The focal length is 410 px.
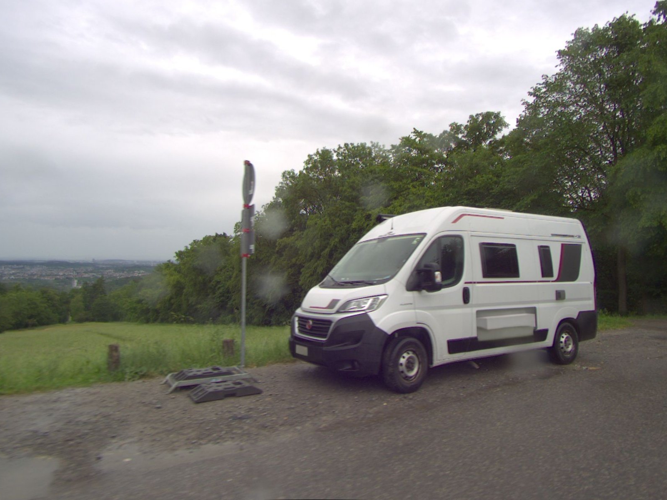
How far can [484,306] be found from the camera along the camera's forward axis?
5943mm

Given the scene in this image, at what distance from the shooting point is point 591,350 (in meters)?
7.61

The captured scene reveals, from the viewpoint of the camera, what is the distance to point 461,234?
5.88 m

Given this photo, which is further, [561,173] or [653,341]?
[561,173]

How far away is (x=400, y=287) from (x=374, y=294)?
0.35m

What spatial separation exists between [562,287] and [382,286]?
3.73 metres

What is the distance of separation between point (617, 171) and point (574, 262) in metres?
13.4

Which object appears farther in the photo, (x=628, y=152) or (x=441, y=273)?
(x=628, y=152)

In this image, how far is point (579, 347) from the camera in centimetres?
797

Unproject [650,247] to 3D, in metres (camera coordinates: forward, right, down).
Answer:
(18.89, 14.15, -0.10)

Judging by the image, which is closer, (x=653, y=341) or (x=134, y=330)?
(x=653, y=341)

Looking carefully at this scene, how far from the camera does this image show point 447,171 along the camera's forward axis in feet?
98.4

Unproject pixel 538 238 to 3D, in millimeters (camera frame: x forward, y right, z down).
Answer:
(6853, 3344, -184)

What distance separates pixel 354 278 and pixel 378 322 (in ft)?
2.23

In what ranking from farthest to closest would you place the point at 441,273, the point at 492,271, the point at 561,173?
1. the point at 561,173
2. the point at 492,271
3. the point at 441,273

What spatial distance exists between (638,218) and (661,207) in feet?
2.61

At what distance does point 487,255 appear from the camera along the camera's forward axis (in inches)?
261

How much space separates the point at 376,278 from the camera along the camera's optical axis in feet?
16.8

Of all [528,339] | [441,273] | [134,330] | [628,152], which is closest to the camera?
[441,273]

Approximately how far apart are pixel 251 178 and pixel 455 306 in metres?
3.29

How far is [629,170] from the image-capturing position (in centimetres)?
1731

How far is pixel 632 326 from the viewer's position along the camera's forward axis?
37.4ft

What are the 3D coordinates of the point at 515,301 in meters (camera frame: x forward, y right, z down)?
(6.31, 2.75, 0.74)
